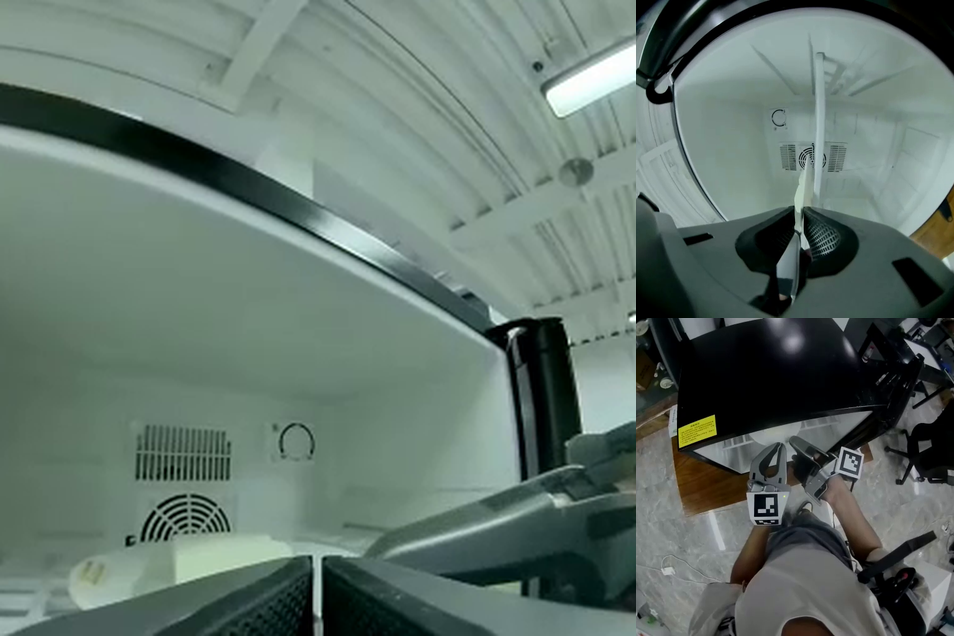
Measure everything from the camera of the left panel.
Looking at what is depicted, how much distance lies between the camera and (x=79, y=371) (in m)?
0.241

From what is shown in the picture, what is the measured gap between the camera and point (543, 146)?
7.385 ft

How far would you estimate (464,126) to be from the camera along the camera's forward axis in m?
2.223

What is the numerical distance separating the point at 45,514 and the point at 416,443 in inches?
13.54

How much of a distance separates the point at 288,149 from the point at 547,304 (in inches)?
174.27

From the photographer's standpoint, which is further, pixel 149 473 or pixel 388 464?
pixel 388 464

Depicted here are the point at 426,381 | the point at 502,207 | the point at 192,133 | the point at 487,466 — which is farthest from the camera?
the point at 502,207

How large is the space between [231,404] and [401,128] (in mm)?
2570

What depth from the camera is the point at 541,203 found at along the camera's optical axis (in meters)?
2.636

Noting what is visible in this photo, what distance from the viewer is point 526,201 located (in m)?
2.739

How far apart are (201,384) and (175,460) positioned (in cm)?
7.8

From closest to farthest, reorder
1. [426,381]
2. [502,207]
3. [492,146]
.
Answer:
1. [426,381]
2. [492,146]
3. [502,207]

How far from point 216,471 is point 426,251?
3183 millimetres

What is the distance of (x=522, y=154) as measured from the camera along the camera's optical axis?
236.5 centimetres

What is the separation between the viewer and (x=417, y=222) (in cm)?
282.6

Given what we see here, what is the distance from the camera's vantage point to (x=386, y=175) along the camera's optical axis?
2.622 metres

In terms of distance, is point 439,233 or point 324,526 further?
point 439,233

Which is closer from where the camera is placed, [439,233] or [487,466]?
[487,466]

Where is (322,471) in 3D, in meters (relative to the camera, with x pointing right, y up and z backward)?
(0.005, -0.186, -0.360)

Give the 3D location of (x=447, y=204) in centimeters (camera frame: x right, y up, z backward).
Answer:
(120.2, 110.1, -297.5)

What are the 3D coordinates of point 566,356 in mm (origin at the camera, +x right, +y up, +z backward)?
(217, -22, -240)

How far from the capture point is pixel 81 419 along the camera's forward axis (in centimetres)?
22.7

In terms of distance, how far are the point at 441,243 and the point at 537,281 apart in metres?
2.016
